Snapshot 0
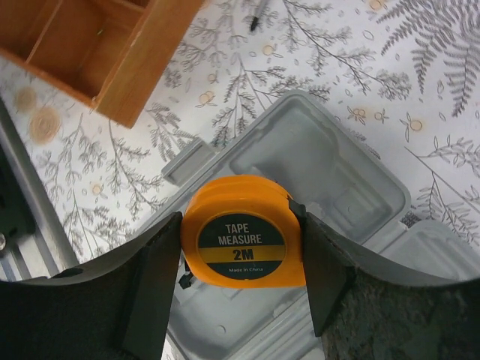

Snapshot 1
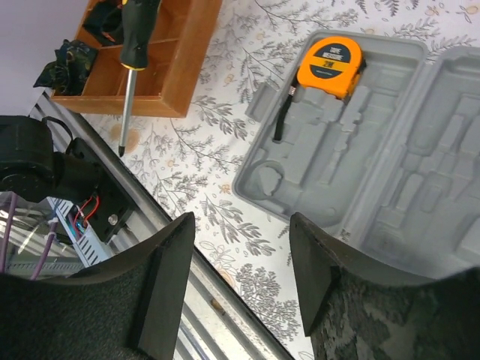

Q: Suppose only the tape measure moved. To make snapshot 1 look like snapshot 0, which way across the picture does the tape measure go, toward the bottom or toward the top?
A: Toward the bottom.
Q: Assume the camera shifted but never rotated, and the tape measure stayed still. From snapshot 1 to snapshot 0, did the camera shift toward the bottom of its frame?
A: No.
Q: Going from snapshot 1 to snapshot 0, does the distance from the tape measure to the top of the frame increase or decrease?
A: Increase.
